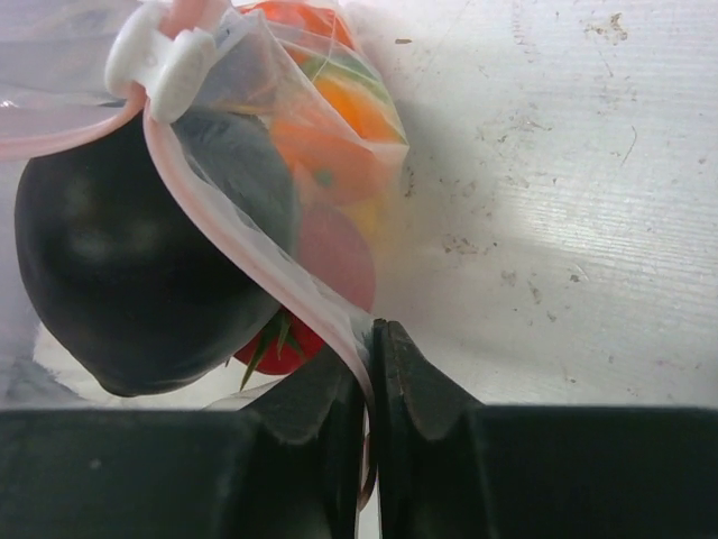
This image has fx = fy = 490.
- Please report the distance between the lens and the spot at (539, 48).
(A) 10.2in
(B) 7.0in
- (A) 10.2in
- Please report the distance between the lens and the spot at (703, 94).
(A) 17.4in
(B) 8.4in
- (B) 8.4in
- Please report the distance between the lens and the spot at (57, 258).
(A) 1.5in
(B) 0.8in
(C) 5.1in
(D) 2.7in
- (C) 5.1in
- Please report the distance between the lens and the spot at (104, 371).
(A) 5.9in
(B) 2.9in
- (A) 5.9in
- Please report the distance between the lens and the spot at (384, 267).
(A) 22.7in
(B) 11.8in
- (B) 11.8in
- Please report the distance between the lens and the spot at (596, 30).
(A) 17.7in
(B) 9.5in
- (B) 9.5in
